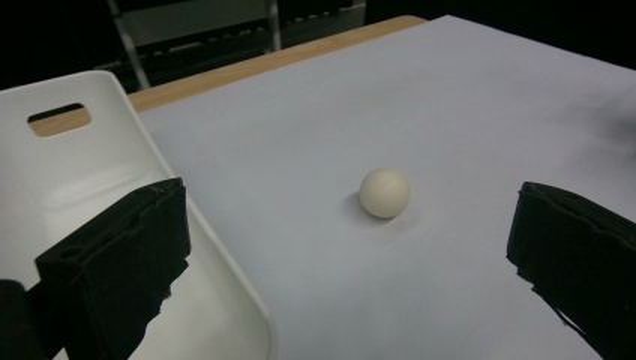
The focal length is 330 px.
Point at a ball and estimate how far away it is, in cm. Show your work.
Pixel: (384, 194)
Opposite edges: (357, 194), (410, 194)
Size in the image = 410 − 357 = 53 px
Physical size ≈ 4.1 cm
Distance from the camera = focal length × physical size ÷ size in the image = 330 × 4.1 ÷ 53 = 25.5 cm
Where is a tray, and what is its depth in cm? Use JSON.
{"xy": [90, 158], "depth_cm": 28.4}
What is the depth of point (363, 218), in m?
0.271
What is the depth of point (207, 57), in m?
1.962
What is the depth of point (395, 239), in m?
0.256
